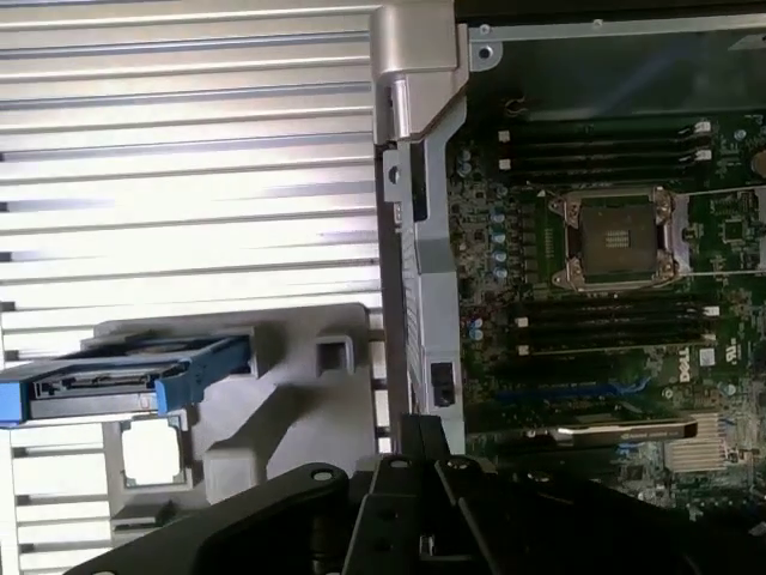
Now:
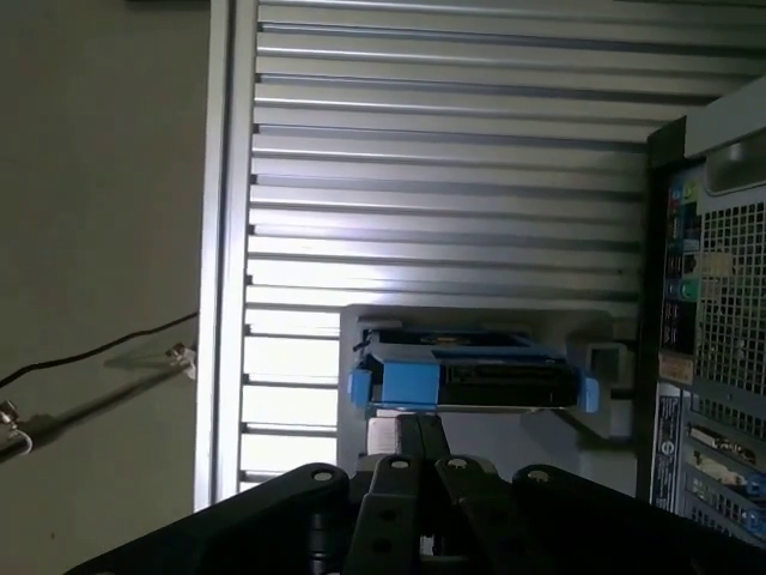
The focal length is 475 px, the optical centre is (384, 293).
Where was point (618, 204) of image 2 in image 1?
[359, 194]
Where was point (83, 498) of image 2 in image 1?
hidden
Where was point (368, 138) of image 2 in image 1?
[106, 156]
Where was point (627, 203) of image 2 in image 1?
[368, 192]
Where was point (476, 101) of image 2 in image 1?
[207, 107]
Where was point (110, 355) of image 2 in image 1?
hidden
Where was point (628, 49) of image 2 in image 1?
[353, 38]
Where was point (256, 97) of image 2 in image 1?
out of view
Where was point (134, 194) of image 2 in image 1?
hidden
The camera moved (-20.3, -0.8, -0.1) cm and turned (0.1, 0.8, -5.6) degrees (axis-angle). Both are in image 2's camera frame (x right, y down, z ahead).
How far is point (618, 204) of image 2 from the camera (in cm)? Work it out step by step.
Same point in image 1: (359, 194)
Lens distortion: small
Without the rotation = (359, 194) rotated by (-0.1, -0.8, 5.6) degrees = (362, 193)
Disparity in x = 362 - 618 = -256 px
Pixels from centre = 362 - 384 = -22 px
Depth = (focal length * move right - pixels from centre * move ahead) / disparity = (475 * (-20.3) - (-22) * (-0.1)) / (-256) = (-9642.5 - 2.2) / (-256) = -9644.7 / (-256) = 37.7 cm
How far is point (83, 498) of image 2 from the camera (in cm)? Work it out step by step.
Same point in image 1: hidden, so can't triangulate
Depth: about 118.5 cm
